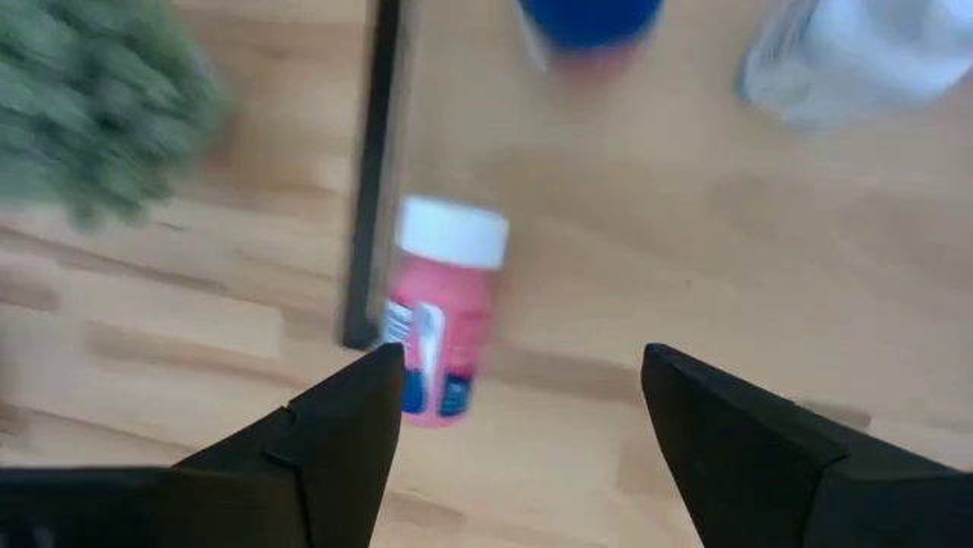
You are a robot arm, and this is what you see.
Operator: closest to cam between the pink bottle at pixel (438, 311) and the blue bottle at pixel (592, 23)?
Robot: The blue bottle is closest.
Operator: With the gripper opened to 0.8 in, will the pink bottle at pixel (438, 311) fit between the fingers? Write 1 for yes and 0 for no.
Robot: 0
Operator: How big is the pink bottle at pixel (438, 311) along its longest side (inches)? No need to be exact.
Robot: close to 3 in
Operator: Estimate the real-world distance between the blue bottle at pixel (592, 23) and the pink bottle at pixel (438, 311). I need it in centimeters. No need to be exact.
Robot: Looks like 10 cm.
